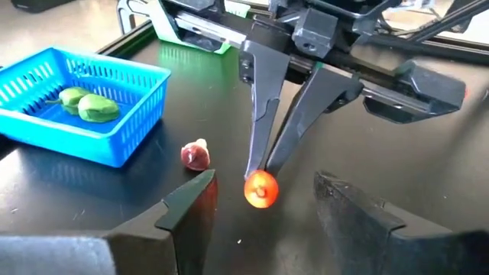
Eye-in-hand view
Is it a move to the right to line the TCP up with the blue basket at <84, 92>? Reply YES or NO.
Answer:
NO.
Forward gap along the tool axis between gripper tips and the blue basket at <84, 92>? [inches] Just the number.
Answer:
7.1
Before grasping, in my camera's picture, do I need to go up or down to point straight at the blue basket at <84, 92>?
Answer:
up
